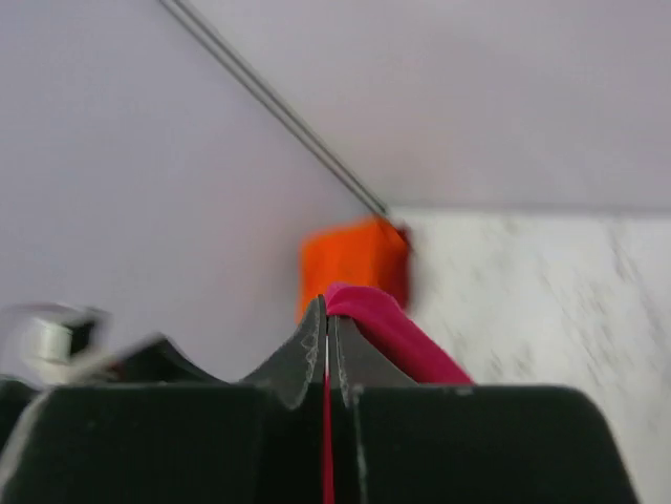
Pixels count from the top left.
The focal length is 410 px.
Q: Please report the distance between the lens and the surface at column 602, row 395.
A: 45.7 cm
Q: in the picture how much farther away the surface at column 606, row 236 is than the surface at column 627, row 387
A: 11.1 cm
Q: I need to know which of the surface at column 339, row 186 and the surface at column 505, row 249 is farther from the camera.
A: the surface at column 339, row 186
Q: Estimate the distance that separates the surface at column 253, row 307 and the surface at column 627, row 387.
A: 64.6 cm
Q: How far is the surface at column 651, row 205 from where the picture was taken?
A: 53.5 cm
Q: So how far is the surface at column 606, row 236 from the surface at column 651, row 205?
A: 6.5 cm
